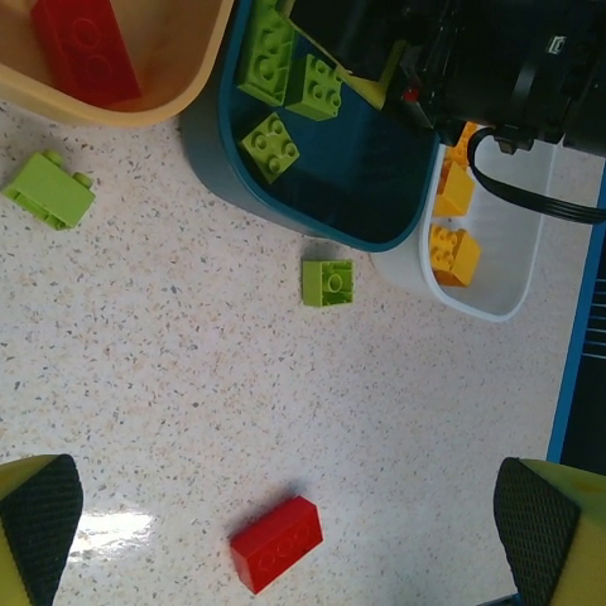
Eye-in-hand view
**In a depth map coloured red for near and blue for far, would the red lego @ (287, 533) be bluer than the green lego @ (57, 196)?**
yes

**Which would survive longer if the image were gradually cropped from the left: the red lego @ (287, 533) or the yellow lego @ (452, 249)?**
the yellow lego

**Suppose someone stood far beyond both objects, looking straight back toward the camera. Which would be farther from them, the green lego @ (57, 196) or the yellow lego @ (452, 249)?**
the green lego

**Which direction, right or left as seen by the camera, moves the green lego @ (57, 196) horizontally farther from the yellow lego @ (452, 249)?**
left

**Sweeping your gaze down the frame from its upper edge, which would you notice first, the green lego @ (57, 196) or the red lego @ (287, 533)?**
the green lego

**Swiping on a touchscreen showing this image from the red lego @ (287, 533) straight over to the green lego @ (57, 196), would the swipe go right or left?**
left

